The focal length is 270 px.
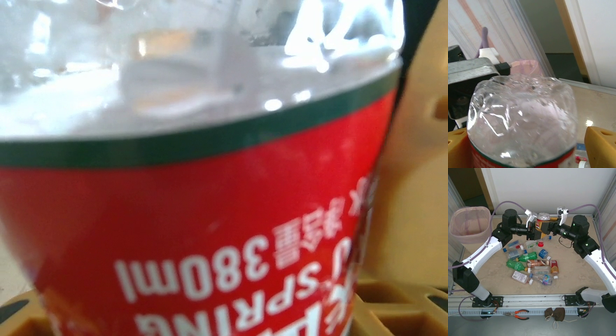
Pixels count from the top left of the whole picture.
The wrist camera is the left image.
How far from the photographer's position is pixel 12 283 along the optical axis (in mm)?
399

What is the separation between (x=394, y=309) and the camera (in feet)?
0.190

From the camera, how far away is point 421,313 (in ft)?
0.185

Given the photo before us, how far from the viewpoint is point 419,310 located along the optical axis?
57 mm

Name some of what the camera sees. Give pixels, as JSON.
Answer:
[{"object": "dark green band", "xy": [140, 148]}, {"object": "bottle", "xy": [210, 91]}, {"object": "red label", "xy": [176, 224]}]

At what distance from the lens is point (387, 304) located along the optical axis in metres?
0.059

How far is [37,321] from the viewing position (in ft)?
0.190
